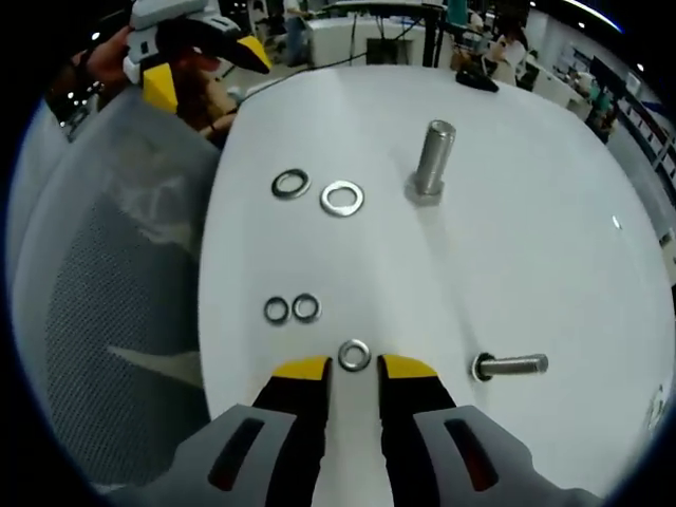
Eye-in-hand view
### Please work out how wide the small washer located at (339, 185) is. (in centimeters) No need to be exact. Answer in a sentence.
Width-wise, the small washer located at (339, 185) comes in at 3 centimeters.

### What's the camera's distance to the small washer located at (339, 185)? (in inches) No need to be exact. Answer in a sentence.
Along the camera's viewing axis, the small washer located at (339, 185) is 7 inches out.

